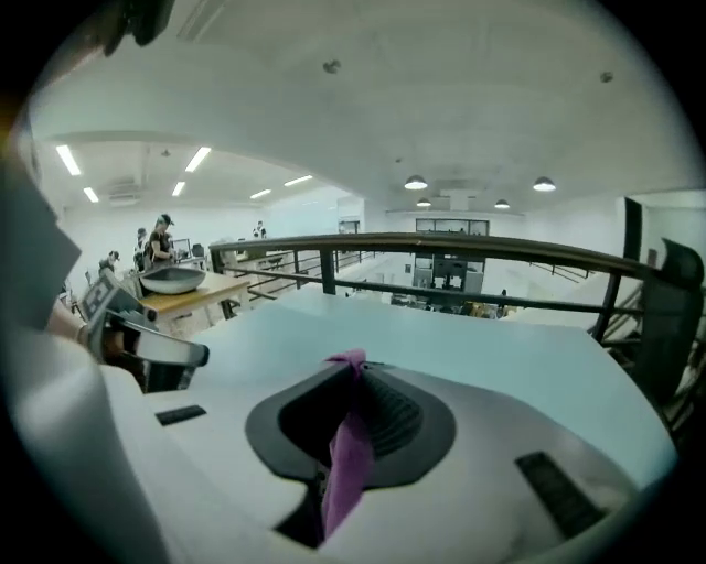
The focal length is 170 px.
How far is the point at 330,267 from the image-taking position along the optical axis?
0.83 metres

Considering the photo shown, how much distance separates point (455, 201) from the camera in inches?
193.50

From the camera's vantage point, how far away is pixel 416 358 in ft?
1.14

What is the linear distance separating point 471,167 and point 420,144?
176.3 centimetres

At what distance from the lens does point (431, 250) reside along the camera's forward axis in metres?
0.60

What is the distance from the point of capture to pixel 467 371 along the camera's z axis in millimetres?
287

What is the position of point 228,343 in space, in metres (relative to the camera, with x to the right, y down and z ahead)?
(-0.350, 0.180, 0.383)

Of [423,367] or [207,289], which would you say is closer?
[423,367]

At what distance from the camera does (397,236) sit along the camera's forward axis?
2.090ft

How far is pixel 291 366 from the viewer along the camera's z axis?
0.33 metres

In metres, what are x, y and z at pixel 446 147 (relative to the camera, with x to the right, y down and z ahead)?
(2.157, -3.110, 3.012)

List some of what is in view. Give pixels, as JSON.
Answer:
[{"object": "cloth", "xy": [352, 440]}]

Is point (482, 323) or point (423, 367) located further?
point (482, 323)

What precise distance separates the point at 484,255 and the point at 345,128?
3.42 meters

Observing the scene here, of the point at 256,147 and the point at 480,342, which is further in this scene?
the point at 256,147

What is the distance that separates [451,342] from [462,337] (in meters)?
0.04

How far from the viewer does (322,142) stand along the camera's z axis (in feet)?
8.13

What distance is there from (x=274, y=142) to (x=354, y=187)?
254.1 centimetres
